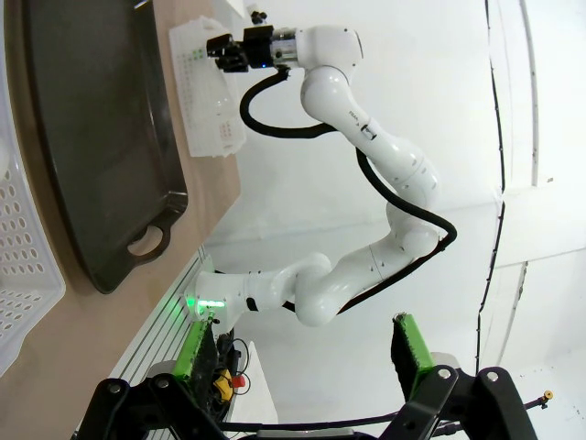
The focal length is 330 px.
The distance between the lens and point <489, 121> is 52.0 in.
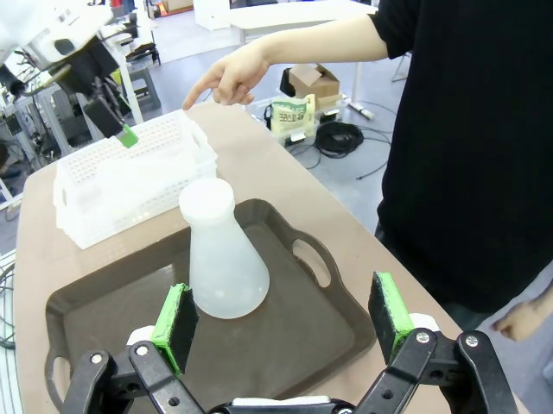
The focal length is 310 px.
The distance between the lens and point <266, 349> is 13.6 in.
